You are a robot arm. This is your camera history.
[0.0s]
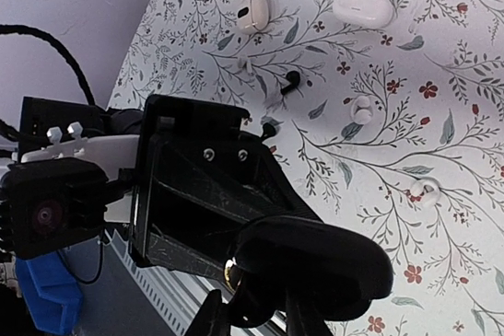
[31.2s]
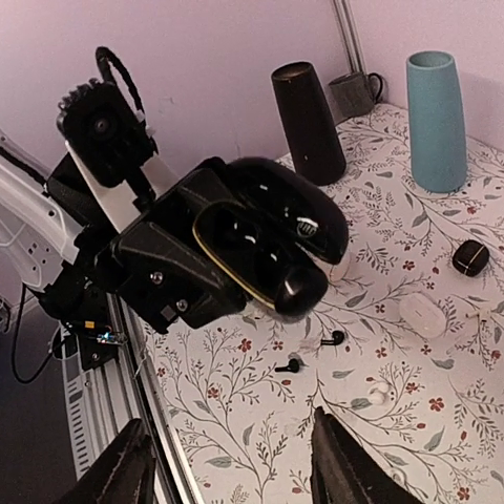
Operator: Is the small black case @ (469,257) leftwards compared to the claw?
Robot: no
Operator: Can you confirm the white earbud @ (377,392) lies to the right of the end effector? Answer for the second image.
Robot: yes
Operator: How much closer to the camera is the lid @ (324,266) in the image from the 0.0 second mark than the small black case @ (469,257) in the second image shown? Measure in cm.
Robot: 30.4 centimetres
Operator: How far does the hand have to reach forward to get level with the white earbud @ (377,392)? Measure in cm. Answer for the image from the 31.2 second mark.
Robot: 18.8 centimetres
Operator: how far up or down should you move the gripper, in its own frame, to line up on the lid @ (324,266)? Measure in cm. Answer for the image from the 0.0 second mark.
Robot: 1.8 centimetres up
